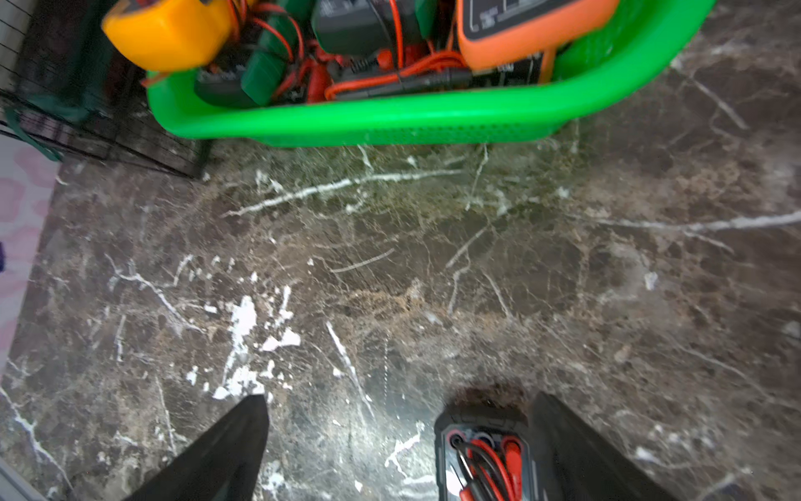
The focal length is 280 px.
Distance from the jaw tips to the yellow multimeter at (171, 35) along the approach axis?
~14.3cm
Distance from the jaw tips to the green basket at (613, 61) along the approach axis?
~8.3cm
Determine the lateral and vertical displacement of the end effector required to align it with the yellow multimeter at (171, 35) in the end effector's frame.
left by 13.9cm / up by 12.1cm
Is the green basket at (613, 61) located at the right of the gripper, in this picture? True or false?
true
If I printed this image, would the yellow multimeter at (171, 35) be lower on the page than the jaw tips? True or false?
false
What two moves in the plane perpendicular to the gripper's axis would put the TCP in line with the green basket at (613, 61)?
right by 9.4cm / up by 10.2cm
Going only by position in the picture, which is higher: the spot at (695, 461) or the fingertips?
the fingertips
